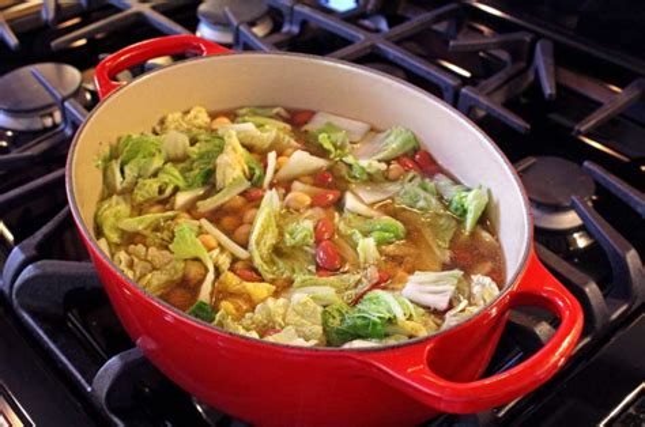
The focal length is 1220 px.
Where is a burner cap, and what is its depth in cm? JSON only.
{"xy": [555, 192], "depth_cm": 88.0}
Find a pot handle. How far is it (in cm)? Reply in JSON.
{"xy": [502, 382], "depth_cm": 65.6}
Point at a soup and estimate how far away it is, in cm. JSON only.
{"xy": [295, 226], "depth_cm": 83.7}
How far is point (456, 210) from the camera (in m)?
0.860
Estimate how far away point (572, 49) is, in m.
1.024
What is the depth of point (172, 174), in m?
0.869
